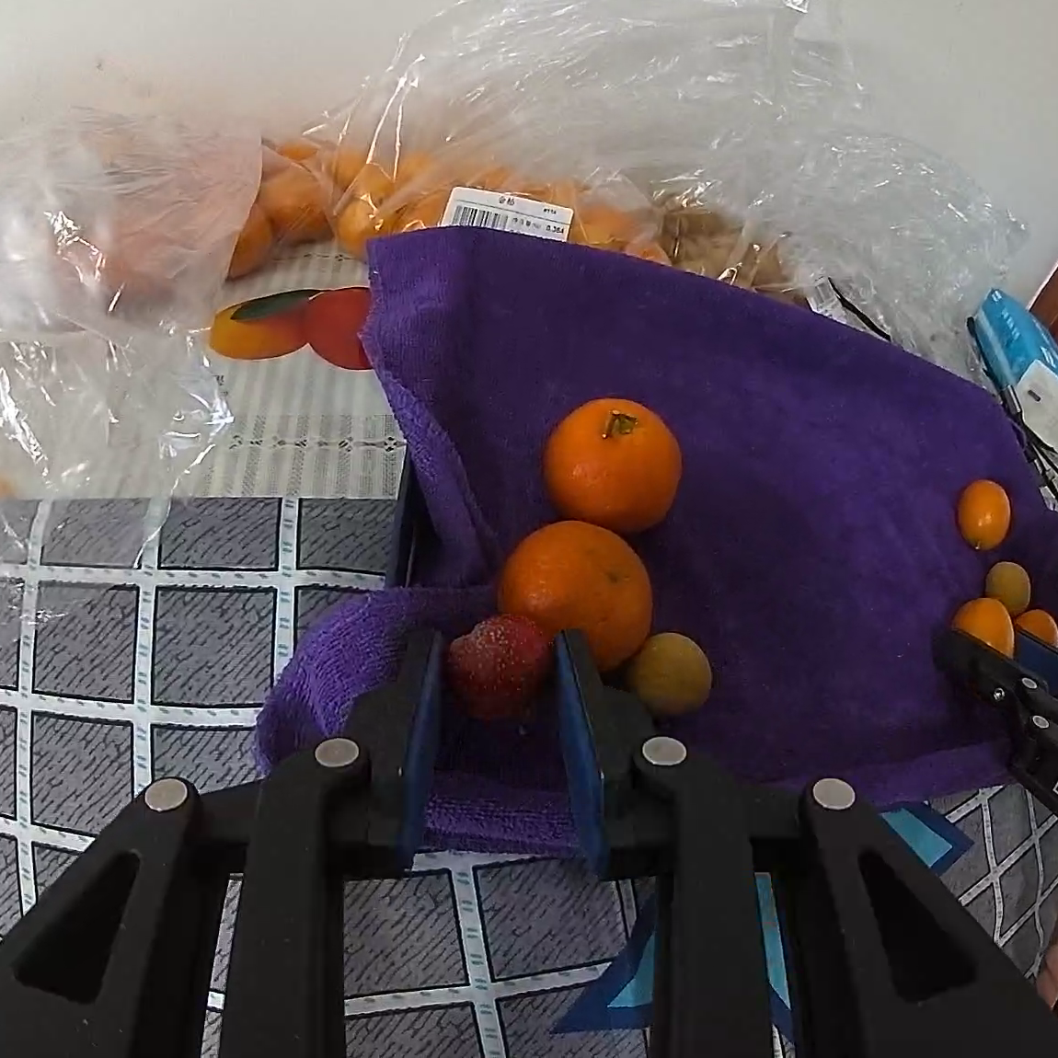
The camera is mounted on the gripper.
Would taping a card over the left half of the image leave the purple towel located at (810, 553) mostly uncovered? yes
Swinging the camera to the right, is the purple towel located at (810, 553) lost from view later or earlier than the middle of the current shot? later
